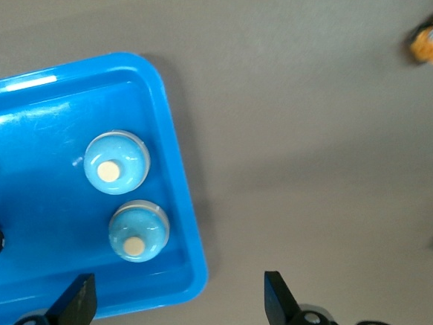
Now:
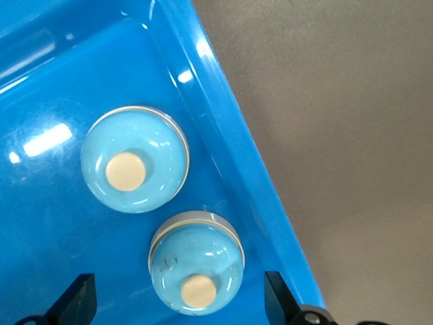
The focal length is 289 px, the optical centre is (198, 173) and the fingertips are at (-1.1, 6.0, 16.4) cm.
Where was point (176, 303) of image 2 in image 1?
[119, 250]
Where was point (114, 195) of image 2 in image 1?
[99, 181]
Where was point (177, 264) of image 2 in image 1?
[125, 229]
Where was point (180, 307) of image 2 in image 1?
[121, 253]
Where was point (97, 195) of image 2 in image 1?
[89, 179]
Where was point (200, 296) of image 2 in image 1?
[134, 249]
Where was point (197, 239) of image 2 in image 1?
[141, 217]
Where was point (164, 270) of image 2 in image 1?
[117, 230]
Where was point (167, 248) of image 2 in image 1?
[122, 218]
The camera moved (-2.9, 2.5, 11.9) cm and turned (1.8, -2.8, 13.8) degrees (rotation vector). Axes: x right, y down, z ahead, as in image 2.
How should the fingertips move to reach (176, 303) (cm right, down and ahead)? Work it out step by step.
In image 1: (119, 250)
Lens distortion: small
With the camera's turn undone = (119, 250) rotated by (-1.8, 2.8, -13.8) degrees = (155, 274)
Disparity in y = 274 - 303 = -29 px
Pixels from centre = 274 - 173 = 101 px
Depth = (focal length × move down - pixels from centre × move ahead) / disparity = (289 × 2.5 - 101 × 11.9) / (-29) = (722.5 - 1201.9) / (-29) = -479.4 / (-29) = 16.5 cm
Right of the camera = (x - centre x) × depth / focal length = (176 - 198) × 16.5 / 289 = -1.3 cm
Down from the camera = (y - centre y) × depth / focal length = (303 - 173) × 16.5 / 289 = 7.4 cm
Offset = (right, down, depth) - fingertips = (-1.3, 7.4, 16.5) - (-1.1, 6.0, 16.4) = (-0.2, 1.4, 0.1) cm
Between the fingers? maybe
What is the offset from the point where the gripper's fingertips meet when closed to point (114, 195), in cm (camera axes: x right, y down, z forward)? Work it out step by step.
In image 1: (99, 181)
Lens distortion: small, but there's too little parallax to triangulate reliably
Depth by eye ≈ 15.1 cm
Right of the camera = (x - centre x) × depth / focal length = (114 - 198) × 15.1 / 289 = -4.4 cm
Down from the camera = (y - centre y) × depth / focal length = (195 - 173) × 15.1 / 289 = 1.1 cm
Offset = (right, down, depth) - fingertips = (-4.4, 1.1, 15.1) - (-1.1, 6.0, 16.4) = (-3.3, -4.9, -1.3) cm
Between the fingers? no
